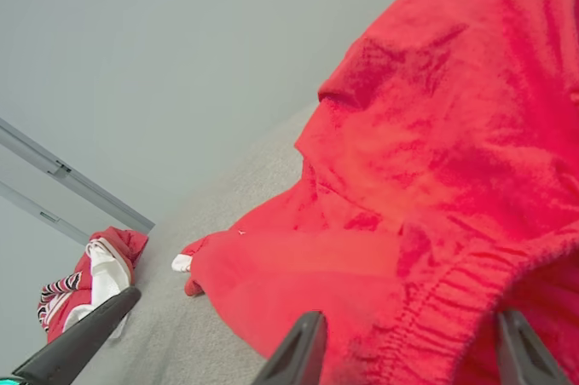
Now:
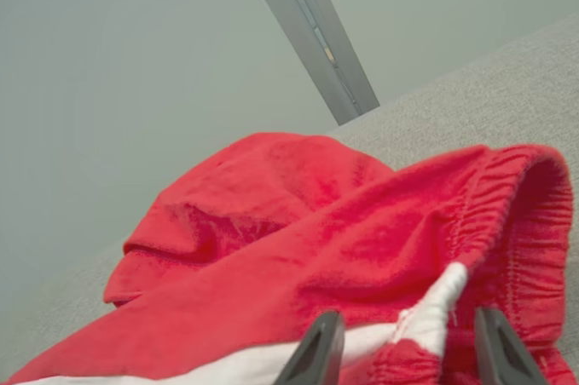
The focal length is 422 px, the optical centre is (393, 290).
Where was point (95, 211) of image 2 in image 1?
[256, 107]
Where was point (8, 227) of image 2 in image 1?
[186, 126]
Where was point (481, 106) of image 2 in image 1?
out of view
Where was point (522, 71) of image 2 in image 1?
out of view
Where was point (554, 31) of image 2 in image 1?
out of view
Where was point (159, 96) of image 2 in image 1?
out of view
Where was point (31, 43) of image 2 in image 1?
out of view
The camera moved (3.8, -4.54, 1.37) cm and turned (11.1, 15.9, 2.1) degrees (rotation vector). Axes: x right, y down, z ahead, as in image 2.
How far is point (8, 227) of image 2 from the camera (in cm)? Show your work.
Same point in image 1: (186, 126)
Lens distortion: too large to triangulate
Depth ~ 72.0 cm
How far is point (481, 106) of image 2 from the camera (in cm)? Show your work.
Same point in image 1: out of view, so can't triangulate
Depth ~ 25.9 cm
